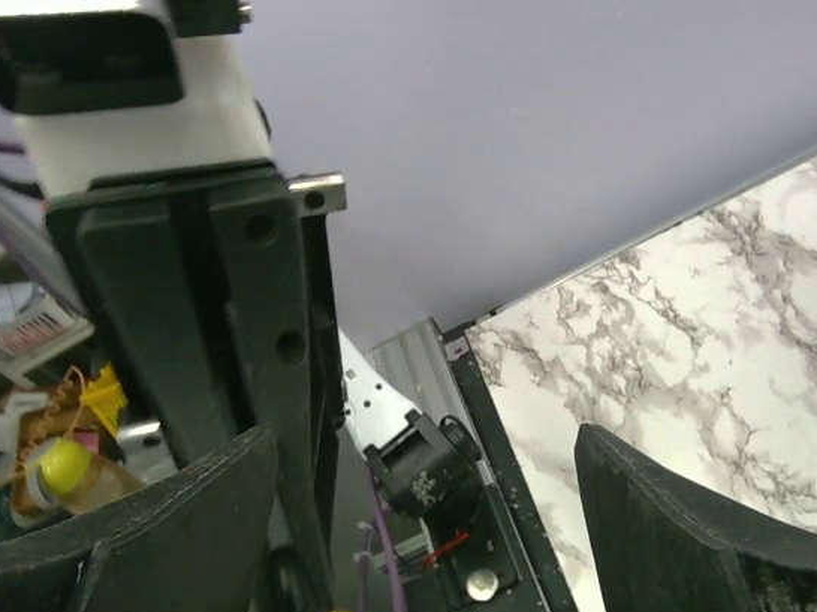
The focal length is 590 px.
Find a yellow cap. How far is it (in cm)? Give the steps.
Pixel: (65, 463)
Endpoints: (48, 490), (75, 442)
Size in the image = sqrt((75 - 48)^2 + (490 - 442)^2) = 55 px
True size ≈ 5.8 cm
Depth = focal length * true size / size in the image = 590 * 5.8 / 55 = 62.2 cm
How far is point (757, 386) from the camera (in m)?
0.562
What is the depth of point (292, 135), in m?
0.603
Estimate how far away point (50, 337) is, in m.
2.055
